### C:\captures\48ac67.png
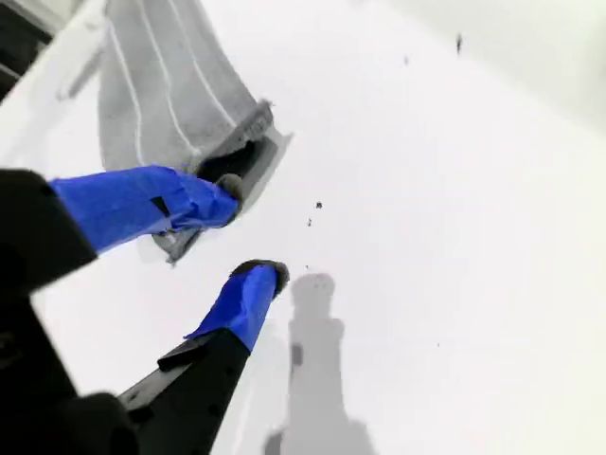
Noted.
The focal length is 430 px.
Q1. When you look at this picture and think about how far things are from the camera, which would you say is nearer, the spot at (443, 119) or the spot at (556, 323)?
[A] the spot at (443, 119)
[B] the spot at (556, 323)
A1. [B]

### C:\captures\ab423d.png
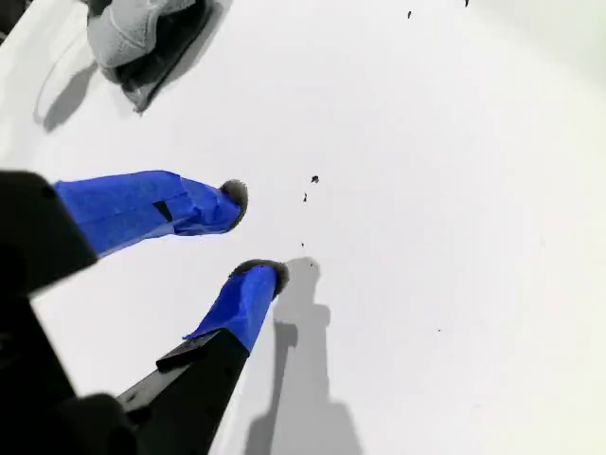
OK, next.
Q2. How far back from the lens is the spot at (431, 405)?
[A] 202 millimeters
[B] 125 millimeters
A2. [B]

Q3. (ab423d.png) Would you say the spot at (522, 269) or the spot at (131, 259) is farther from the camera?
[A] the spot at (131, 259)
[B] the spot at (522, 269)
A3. [A]

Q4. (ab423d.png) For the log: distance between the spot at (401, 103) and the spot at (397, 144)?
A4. 17 millimeters

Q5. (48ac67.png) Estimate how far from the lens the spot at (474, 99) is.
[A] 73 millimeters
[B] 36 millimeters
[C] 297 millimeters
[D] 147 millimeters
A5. [D]

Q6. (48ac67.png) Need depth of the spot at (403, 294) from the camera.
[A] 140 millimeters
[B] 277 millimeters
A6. [A]

